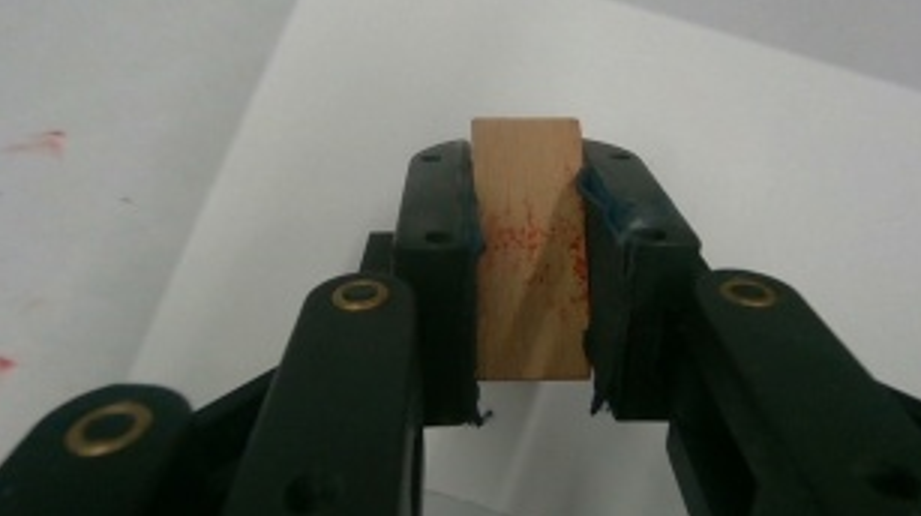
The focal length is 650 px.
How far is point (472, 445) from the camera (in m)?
0.116
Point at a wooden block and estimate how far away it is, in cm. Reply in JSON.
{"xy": [526, 151], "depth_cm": 10.1}
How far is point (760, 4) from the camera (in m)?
0.137
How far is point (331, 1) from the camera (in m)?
0.137
